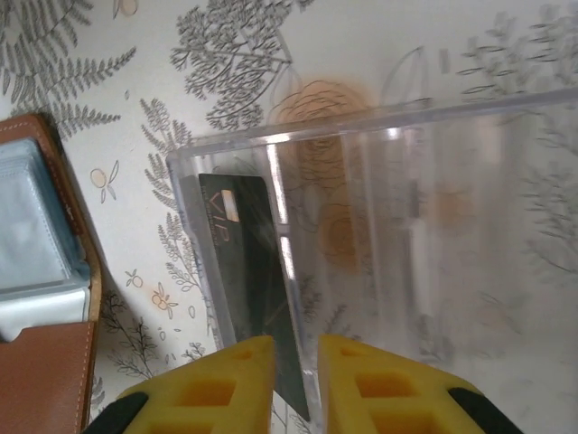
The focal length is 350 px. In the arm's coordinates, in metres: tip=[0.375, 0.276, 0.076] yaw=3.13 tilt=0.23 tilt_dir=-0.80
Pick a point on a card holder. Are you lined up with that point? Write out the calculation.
Card holder: pixel (47, 363)
Where the gripper would land: (316, 262)
Error right in the image ≈ -0.122 m
Error up in the image ≈ -0.047 m
Image right, in the arm's axes = (cos(yaw), sin(yaw)) = (cos(3.13), sin(3.13)) = (-1.000, 0.012)
Image up, in the arm's axes = (-sin(yaw), cos(yaw)) = (-0.012, -1.000)
Move = error right × image right + error up × image up = -0.122 × (-1.000, 0.012) + (-0.047) × (-0.012, -1.000) = (0.123, 0.046) m
New position = tip + move = (0.375, 0.276) + (0.123, 0.046) = (0.498, 0.322) m
Distance to move = √(0.123² + 0.046²) = 0.131 m
Lined up (within 0.02 m)? 0.131 ≥ 0.02, so no
